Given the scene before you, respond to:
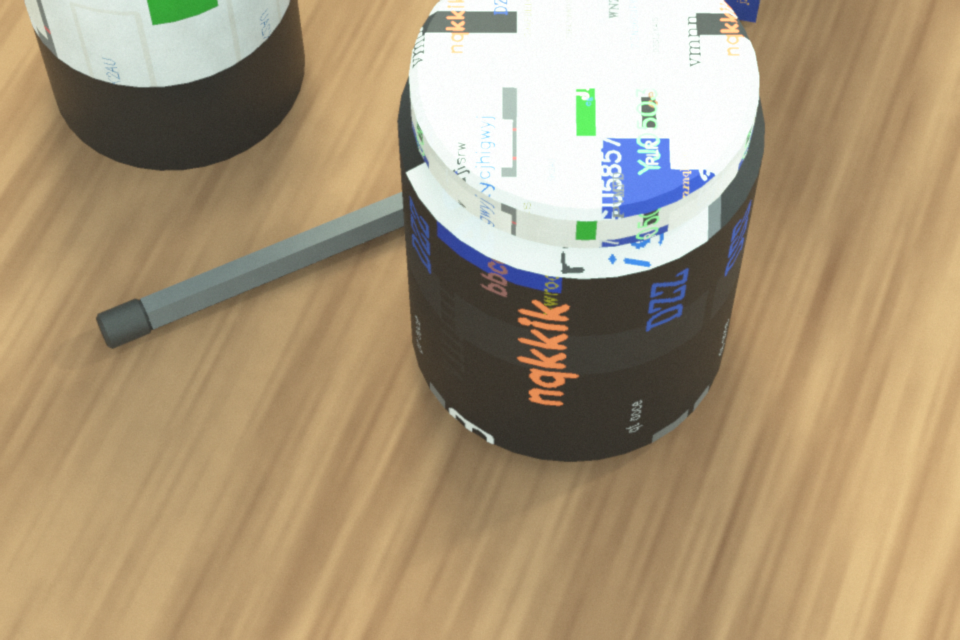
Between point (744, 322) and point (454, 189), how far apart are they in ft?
0.45

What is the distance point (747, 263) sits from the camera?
564 mm

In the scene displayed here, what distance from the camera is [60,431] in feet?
1.76

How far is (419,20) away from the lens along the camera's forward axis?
61.0 centimetres

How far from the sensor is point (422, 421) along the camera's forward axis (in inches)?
21.21

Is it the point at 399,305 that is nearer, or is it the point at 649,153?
the point at 649,153

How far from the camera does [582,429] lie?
1.673ft

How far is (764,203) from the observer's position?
0.57 meters

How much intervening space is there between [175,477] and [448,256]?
114 mm

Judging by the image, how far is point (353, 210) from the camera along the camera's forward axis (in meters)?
0.57

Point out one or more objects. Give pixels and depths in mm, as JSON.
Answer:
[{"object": "jar", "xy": [576, 213], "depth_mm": 433}]

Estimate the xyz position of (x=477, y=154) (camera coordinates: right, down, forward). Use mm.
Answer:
(-1, -37, 440)

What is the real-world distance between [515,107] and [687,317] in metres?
0.07

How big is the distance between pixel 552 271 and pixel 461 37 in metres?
0.06

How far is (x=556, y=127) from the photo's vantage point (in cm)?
44.4

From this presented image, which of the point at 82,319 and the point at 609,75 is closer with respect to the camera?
the point at 609,75

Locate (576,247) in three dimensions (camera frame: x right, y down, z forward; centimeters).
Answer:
(2.1, -1.6, 44.3)
